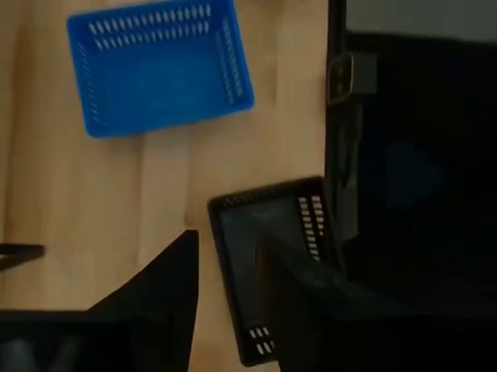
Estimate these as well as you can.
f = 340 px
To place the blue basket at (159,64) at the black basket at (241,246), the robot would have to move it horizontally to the right in the image.
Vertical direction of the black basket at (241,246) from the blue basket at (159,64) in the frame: down
